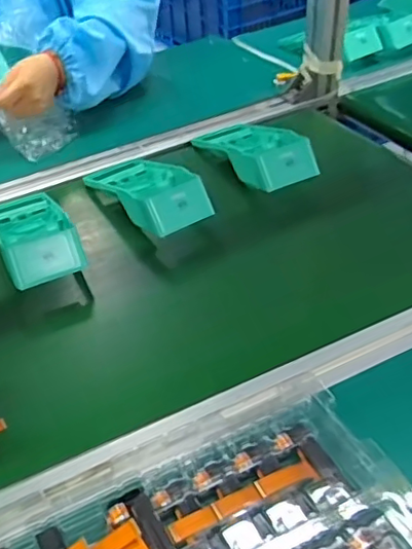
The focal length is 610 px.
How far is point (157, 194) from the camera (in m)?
0.715
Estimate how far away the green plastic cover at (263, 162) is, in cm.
78.2
